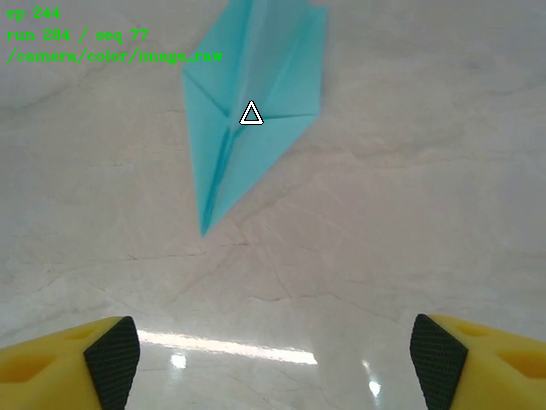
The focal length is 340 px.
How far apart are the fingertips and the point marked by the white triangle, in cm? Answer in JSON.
{"answer_cm": 21.5}
